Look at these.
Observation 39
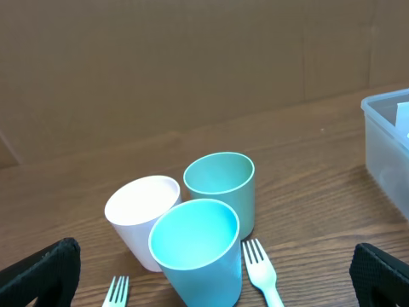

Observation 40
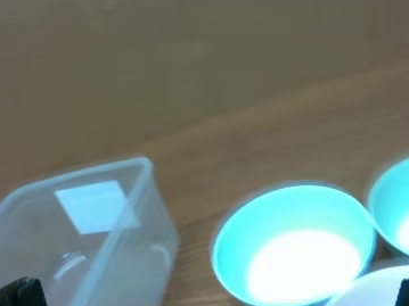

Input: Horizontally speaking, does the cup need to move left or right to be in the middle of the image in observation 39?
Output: Right.
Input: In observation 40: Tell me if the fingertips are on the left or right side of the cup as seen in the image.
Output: Left.
